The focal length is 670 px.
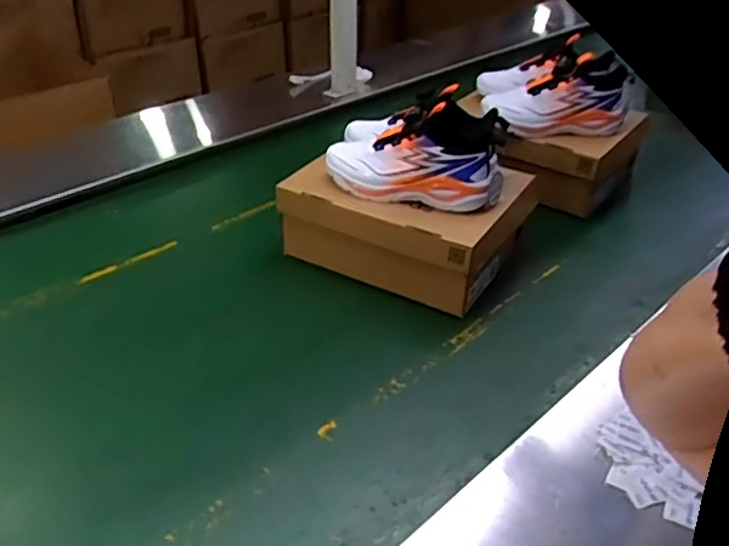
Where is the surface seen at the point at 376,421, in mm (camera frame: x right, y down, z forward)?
(13, 164, 743)

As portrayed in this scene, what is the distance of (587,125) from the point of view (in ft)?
3.600

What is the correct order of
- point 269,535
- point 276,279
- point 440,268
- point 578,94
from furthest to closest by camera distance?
point 578,94, point 276,279, point 440,268, point 269,535

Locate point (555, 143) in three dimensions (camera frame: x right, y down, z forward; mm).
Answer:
(306, -207, 1078)

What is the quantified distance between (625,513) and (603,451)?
0.232 ft

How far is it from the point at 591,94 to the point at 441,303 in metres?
0.462

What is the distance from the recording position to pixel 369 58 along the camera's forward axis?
1.778 m

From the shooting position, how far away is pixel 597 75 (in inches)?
43.46

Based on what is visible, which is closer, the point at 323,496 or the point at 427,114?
the point at 323,496

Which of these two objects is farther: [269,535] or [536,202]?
[536,202]

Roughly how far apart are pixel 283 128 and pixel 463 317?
0.558 meters

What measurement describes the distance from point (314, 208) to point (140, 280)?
0.919 ft

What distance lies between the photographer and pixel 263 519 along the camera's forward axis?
637mm

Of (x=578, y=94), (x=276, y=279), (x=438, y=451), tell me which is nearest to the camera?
(x=438, y=451)

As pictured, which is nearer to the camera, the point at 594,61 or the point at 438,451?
the point at 438,451

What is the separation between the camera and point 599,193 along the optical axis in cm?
109.4

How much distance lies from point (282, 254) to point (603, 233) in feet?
1.689

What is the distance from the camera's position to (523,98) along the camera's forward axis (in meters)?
1.099

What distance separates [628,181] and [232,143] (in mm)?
701

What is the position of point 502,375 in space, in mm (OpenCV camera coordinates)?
(164, 122, 802)

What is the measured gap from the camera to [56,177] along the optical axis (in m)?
1.726

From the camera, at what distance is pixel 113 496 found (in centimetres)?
65.5

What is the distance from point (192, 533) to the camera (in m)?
0.626
